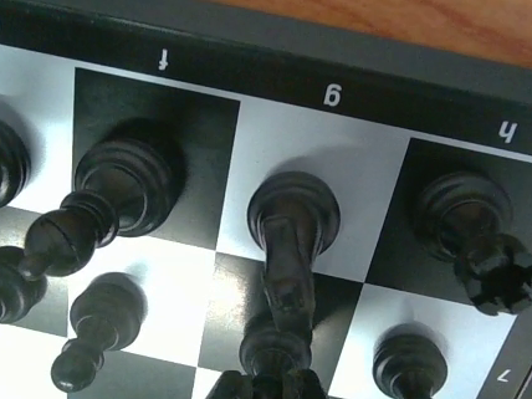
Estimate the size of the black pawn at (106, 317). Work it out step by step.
Actual size ~ 2.5 cm
Edge pixels: (51, 373), (137, 287)
Size in pixels = sqrt((137 - 51)**2 + (373 - 287)**2) = 122 px
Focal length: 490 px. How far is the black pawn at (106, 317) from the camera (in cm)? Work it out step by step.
Distance = focal length * actual size / size in pixels = 490 * 2.5 / 122 = 10.0 cm
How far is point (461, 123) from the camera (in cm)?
8.6
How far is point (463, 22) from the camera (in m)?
0.10
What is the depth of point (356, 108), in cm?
8.7
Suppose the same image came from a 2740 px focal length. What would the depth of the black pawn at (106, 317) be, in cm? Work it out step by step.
Distance = focal length * actual size / size in pixels = 2740 * 2.5 / 122 = 56.1 cm
